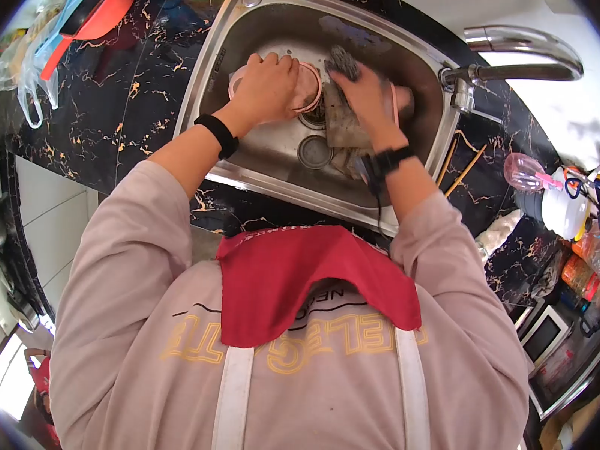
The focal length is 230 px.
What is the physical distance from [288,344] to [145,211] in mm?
180

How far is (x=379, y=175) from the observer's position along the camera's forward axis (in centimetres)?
33.0

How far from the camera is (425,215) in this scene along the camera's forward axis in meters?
0.271

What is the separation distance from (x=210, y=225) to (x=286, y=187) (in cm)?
16.8

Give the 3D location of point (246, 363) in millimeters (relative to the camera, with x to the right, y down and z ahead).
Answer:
(-37, 96, 135)

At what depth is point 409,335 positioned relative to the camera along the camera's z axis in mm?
155

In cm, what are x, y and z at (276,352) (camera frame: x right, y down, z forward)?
(-1.8, 9.6, 15.4)

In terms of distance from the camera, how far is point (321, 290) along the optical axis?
0.690ft

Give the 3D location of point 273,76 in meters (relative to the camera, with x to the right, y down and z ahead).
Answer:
(-0.039, -0.220, 0.289)

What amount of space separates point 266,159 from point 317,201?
23.4 centimetres

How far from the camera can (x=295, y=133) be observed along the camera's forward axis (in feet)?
1.775

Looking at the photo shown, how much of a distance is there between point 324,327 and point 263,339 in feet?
0.156

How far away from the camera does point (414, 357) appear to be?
136 mm

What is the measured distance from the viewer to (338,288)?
20.7 cm

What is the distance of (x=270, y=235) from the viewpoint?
32.5cm

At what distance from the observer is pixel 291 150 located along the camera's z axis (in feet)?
1.804
